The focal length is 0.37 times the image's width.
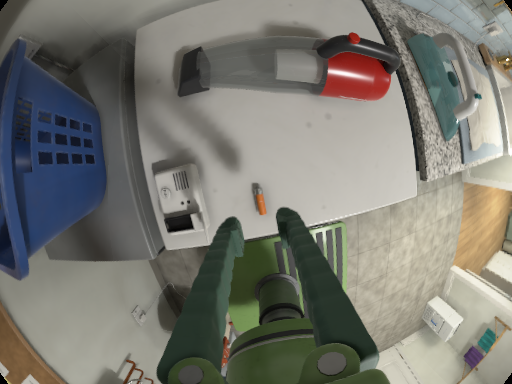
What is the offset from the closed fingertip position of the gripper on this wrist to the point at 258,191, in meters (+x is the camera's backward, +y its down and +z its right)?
(-0.096, -0.046, 0.000)

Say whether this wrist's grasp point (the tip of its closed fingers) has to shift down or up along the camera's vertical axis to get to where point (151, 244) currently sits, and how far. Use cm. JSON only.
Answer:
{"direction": "down", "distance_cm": 7.3}

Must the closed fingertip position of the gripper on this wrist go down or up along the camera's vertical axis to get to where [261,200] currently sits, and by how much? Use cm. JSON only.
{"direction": "up", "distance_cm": 3.1}

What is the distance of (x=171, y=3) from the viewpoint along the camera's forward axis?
0.26m

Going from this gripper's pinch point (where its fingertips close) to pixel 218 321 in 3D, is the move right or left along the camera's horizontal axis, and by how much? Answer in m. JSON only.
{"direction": "left", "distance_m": 0.025}

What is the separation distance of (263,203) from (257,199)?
13 mm

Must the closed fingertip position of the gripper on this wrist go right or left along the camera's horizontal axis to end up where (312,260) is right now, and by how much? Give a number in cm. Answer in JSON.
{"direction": "right", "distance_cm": 3.0}

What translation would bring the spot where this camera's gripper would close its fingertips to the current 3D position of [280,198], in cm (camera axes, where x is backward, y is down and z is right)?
(-11.3, -3.4, 4.0)

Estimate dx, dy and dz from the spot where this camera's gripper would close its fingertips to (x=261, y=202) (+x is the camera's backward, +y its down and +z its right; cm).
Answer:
(-10.0, -2.7, 0.5)

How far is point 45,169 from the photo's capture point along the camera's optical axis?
0.498ft

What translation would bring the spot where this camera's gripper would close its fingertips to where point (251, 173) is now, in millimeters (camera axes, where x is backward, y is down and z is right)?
(-106, -79, -13)

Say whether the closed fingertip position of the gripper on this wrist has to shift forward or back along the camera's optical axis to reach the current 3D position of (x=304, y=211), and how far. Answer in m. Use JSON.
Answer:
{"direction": "forward", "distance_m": 0.117}

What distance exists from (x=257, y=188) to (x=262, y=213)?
0.149 ft

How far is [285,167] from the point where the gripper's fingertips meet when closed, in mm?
146

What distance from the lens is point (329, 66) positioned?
0.694 ft

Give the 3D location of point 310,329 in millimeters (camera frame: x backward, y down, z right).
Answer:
(-348, 322, 128)

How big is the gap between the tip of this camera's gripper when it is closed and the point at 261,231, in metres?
0.13

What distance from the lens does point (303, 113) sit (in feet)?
1.04

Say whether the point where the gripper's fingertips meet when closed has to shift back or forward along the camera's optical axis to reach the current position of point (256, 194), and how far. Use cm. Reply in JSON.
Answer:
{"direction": "forward", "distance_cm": 9.9}
